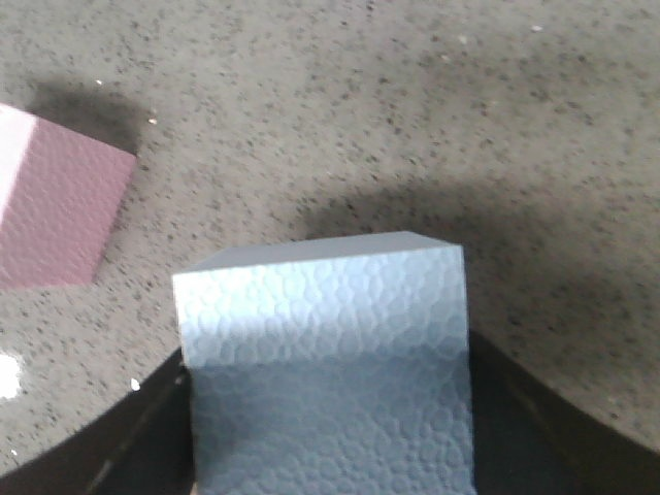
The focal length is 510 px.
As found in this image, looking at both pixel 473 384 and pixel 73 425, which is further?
pixel 73 425

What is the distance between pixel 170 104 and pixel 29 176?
7.2cm

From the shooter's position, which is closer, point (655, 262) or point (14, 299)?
point (655, 262)

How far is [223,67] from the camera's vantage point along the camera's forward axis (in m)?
0.219

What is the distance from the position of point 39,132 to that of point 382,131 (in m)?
0.122

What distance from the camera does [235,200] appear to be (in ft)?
0.701

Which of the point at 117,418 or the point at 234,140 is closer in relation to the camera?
the point at 117,418

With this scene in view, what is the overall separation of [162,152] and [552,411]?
0.188 meters

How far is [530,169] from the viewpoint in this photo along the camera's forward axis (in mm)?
194

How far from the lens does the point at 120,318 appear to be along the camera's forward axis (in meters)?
0.220

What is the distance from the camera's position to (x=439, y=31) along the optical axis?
0.669 ft

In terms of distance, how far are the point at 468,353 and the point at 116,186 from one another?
0.167 meters

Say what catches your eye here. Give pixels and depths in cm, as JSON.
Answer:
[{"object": "blue block", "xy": [326, 360], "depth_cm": 10.6}]

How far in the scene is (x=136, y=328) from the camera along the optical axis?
0.218 m

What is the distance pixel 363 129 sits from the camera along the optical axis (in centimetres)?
20.7

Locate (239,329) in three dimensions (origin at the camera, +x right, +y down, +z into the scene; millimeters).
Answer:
(-18, 19, 104)

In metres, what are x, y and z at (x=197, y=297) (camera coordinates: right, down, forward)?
(-0.026, 0.013, 0.104)

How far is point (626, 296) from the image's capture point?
185mm
